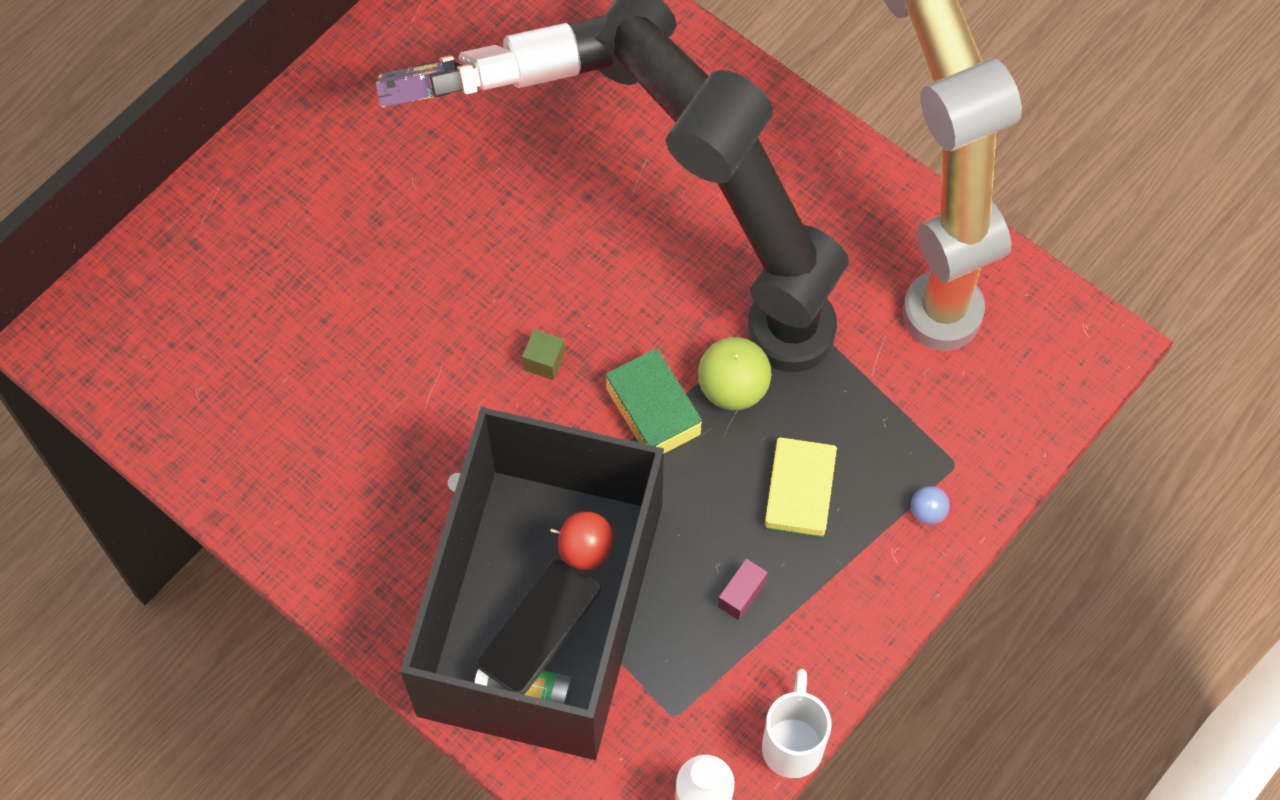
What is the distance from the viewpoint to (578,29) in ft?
8.089

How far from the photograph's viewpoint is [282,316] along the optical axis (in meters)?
2.477

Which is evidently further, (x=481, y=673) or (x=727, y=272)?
(x=727, y=272)

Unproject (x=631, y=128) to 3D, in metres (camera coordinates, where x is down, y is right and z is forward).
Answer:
(-0.331, -0.010, 2.580)

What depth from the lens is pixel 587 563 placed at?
2250 millimetres

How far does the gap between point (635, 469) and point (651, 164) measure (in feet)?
1.495

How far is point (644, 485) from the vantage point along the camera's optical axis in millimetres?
2317

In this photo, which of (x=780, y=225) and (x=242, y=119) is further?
(x=242, y=119)

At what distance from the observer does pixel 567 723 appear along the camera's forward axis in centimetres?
215.1

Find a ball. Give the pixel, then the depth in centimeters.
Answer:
[930,505], 233.7 centimeters

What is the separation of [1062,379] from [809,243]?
1.225 feet

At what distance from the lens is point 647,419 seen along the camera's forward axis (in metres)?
2.380

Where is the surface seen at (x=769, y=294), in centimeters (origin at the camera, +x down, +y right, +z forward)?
(-11.5, 14.1, 231.2)

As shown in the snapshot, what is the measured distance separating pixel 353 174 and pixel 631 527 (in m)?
0.566

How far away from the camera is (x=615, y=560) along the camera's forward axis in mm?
2352

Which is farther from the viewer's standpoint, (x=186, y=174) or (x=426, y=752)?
(x=426, y=752)

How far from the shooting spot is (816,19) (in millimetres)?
3737

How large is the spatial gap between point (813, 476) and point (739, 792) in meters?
0.363

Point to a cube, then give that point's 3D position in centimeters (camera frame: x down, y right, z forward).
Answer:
(543,354), at (-5.2, -11.0, 241.6)
